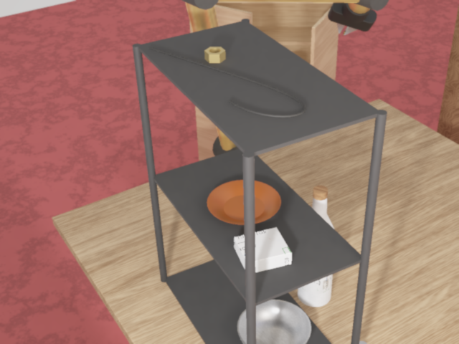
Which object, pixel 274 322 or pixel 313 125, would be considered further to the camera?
pixel 274 322

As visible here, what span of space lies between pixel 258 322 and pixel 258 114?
600 mm

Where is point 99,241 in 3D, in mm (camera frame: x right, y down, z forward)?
(-335, 180, 1716)

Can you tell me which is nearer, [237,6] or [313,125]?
[313,125]

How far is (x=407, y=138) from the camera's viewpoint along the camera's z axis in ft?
6.820

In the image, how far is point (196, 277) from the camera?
5.208ft

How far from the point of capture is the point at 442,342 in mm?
1414

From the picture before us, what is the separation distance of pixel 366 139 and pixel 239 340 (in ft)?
2.951

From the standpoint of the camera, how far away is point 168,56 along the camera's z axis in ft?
3.947

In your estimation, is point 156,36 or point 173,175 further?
point 156,36

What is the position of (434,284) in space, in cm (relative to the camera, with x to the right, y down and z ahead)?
(47.9, 26.2, 155.5)

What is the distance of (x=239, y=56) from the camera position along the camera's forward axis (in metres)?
1.197

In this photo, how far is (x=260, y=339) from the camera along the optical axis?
1421 mm

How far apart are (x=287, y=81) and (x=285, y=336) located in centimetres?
59.4

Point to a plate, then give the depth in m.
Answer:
[232,202], 1.327 m

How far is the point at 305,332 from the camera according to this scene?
1.409 m

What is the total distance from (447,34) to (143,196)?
3667 mm

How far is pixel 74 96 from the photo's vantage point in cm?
423.6
